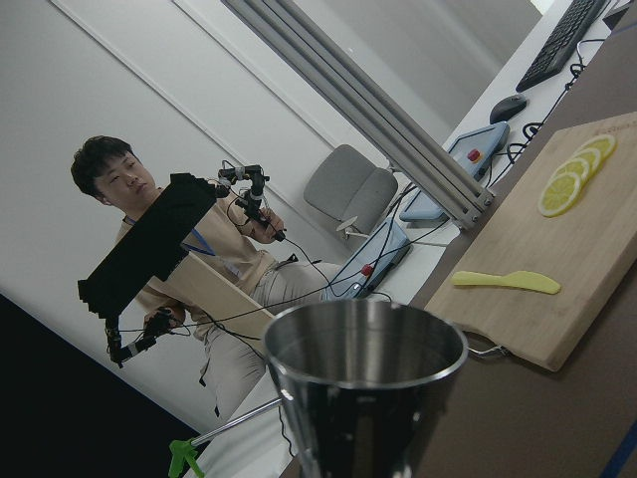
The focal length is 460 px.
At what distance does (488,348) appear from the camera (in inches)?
19.32

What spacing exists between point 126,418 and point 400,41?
8.508 feet

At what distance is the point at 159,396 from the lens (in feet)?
7.836

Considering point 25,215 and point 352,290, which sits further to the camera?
point 25,215

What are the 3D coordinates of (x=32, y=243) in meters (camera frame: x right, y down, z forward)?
(-1.398, 0.009, 2.252)

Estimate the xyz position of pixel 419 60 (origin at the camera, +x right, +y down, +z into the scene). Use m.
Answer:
(0.616, -1.112, 2.837)

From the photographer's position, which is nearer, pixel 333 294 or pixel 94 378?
pixel 333 294

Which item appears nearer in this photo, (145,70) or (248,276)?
(248,276)

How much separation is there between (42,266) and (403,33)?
2379 mm

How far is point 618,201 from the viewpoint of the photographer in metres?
0.464

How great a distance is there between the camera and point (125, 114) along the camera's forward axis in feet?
7.808

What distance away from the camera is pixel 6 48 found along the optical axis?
2.226 m

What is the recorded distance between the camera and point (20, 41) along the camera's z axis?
2.242 m

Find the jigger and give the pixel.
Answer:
(362,369)

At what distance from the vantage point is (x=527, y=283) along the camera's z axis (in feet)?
1.597

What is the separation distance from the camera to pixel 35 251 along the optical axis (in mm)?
2254

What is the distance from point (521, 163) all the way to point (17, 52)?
2.476 metres

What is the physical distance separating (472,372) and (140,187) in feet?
4.175
